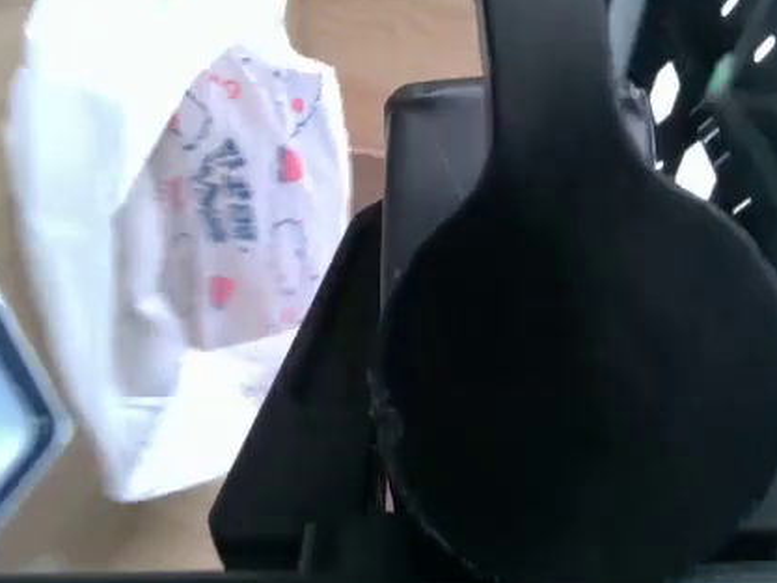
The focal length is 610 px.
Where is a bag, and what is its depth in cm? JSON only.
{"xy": [177, 140], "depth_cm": 45.2}
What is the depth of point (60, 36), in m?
0.265
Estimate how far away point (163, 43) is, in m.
0.262
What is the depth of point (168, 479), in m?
0.425
